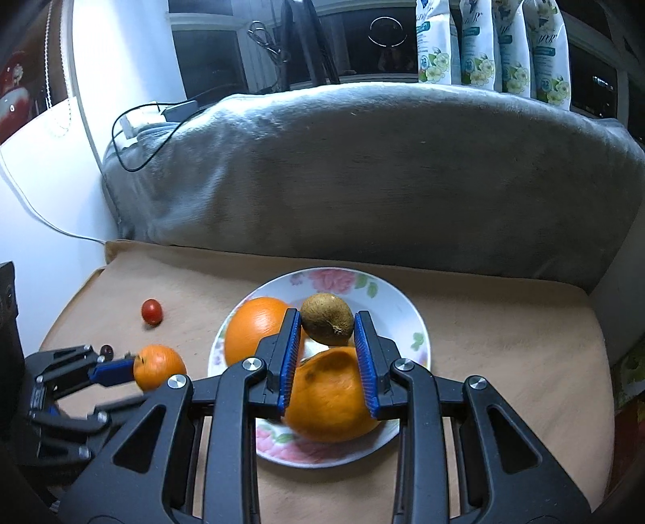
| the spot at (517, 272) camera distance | 7.9 in. |
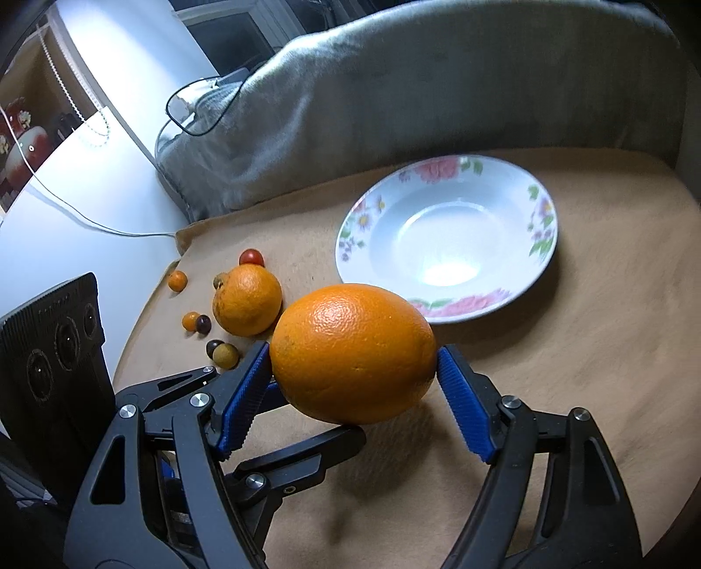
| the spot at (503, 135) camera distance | 8.5 in. |
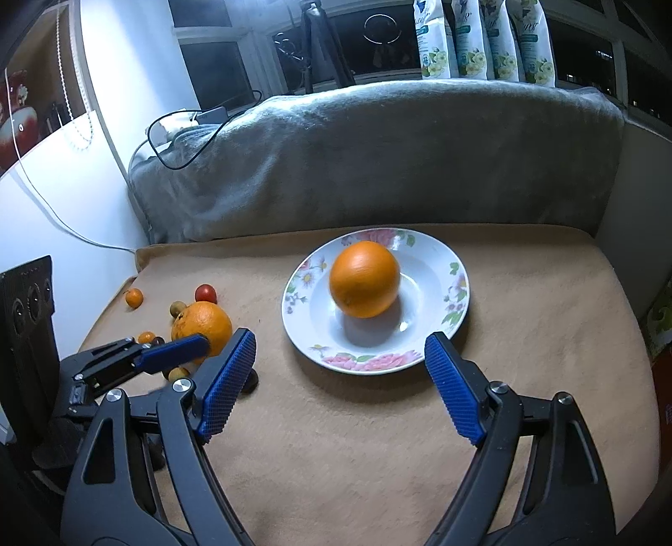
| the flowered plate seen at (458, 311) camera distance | 7.7 in. |
